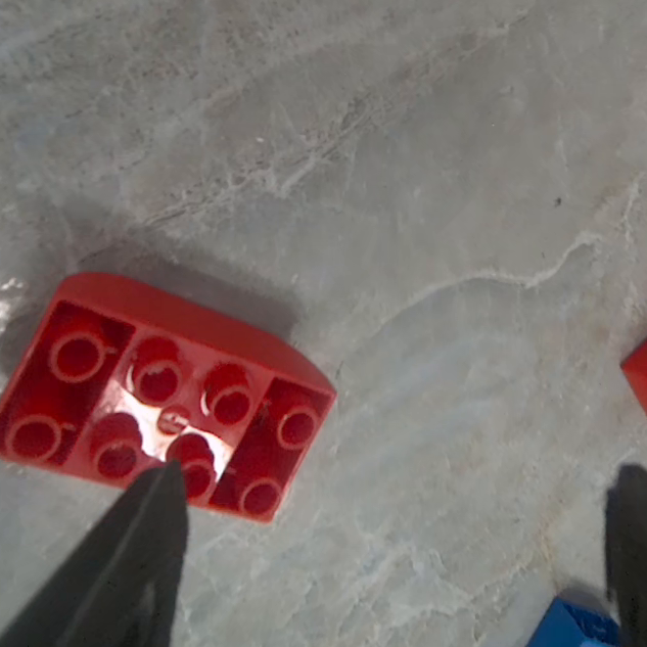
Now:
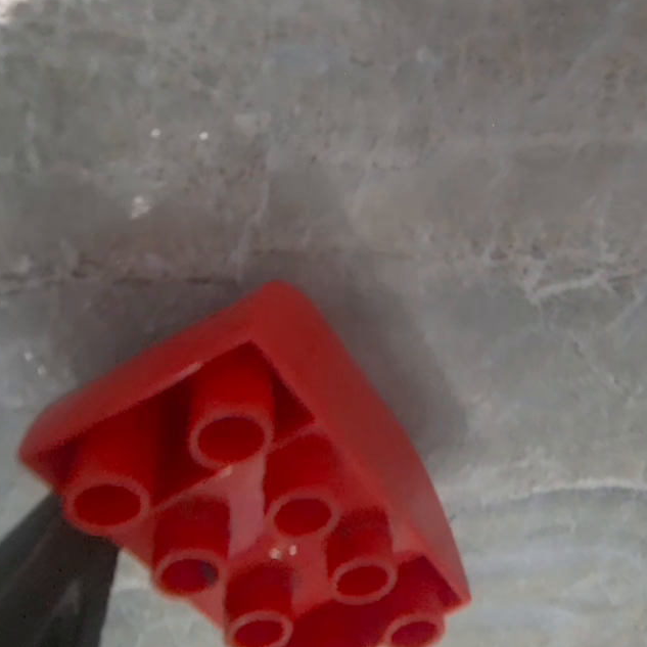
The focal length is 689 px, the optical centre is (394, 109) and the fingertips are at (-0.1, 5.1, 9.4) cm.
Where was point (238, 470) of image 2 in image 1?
[115, 384]
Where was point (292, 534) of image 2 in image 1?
[162, 400]
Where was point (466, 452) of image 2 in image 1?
[313, 320]
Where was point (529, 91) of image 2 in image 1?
[186, 74]
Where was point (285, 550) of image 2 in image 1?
[184, 421]
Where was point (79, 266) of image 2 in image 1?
out of view
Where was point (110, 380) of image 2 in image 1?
[10, 378]
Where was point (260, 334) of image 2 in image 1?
[67, 295]
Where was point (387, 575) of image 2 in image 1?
[249, 396]
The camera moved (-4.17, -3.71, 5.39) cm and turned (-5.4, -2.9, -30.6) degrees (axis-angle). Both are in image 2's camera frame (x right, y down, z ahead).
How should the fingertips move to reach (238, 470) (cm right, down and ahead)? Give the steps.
Match in image 1: (115, 384)
Lens distortion: small
With the camera's turn undone = (115, 384) rotated by (5.4, 2.9, 30.6) degrees = (79, 148)
Disparity in y = 148 − 470 = -322 px
Pixels from centre = 148 − 109 = 39 px
Depth = (focal length × move down − pixels from centre × move ahead) ÷ disparity = (689 × (-3.71) − 39 × 5.39) ÷ (-322) = (-2556.19 − 210.21) ÷ (-322) = -2766.4 ÷ (-322) = 8.6 cm
Right of the camera ≈ -1.9 cm
Down from the camera ≈ 4.2 cm
From the fingertips = (right, down, depth) − fingertips = (-1.9, 4.2, 8.6) − (-0.1, 5.1, 9.4) = (-1.8, -0.9, -0.8) cm
If I closed now, would that point be between the fingertips? maybe
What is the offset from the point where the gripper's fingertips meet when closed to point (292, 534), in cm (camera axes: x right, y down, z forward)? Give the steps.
Match in image 1: (162, 400)
Lens distortion: small
With the camera's turn undone = (162, 400) rotated by (5.4, 2.9, 30.6) degrees = (110, 184)
Disparity in y = 184 − 534 = -350 px
Pixels from centre = 184 − 109 = 75 px
Depth = (focal length × move down − pixels from centre × move ahead) ÷ disparity = (689 × (-3.71) − 75 × 5.39) ÷ (-350) = (-2556.19 − 404.25) ÷ (-350) = -2960.44 ÷ (-350) = 8.5 cm
Right of the camera ≈ -1.2 cm
Down from the camera ≈ 4.9 cm
From the fingertips = (right, down, depth) − fingertips = (-1.2, 4.9, 8.5) − (-0.1, 5.1, 9.4) = (-1.1, -0.2, -0.9) cm
If I closed now, would that point be between the fingertips? yes
